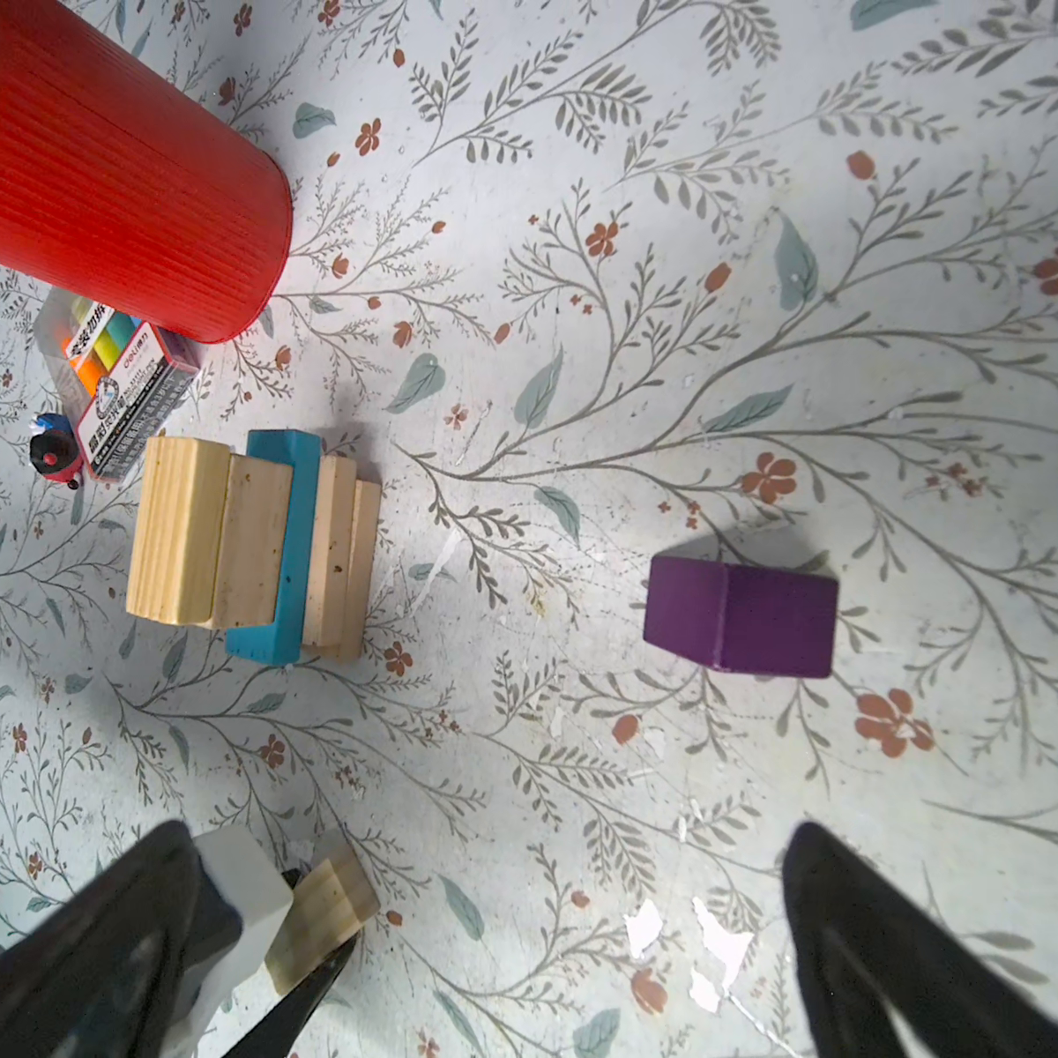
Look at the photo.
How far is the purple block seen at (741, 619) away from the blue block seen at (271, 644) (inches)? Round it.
7
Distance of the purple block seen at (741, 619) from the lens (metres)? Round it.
0.17
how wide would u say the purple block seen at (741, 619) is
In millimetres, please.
29
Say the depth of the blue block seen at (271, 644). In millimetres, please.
237
